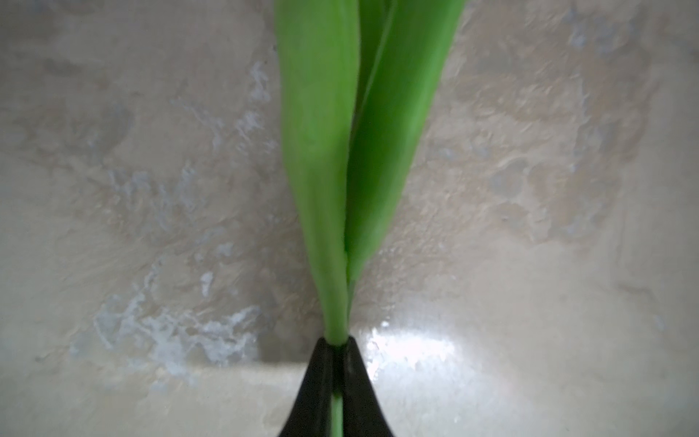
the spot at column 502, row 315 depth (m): 0.10
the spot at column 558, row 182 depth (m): 0.09
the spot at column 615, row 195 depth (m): 0.09
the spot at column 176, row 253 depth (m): 0.09
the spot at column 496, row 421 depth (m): 0.11
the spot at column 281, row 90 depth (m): 0.08
